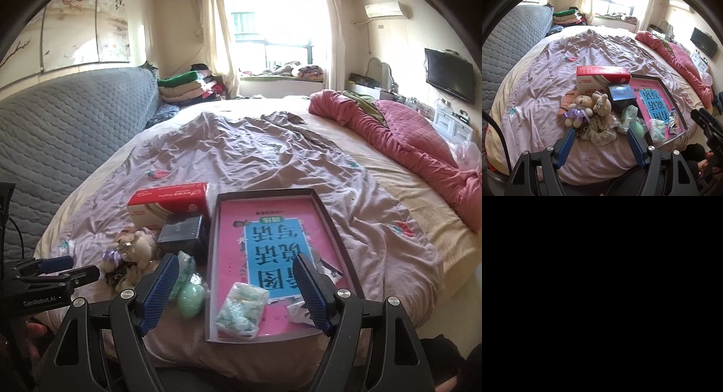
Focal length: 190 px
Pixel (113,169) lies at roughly 67 centimeters from the camera.
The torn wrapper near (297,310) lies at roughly 22 centimeters from the camera.
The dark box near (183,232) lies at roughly 30 centimeters from the camera.
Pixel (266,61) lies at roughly 272 centimeters from the camera.
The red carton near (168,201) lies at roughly 34 centimeters from the camera.
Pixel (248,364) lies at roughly 19 centimeters from the camera.
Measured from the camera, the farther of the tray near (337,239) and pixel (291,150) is pixel (291,150).
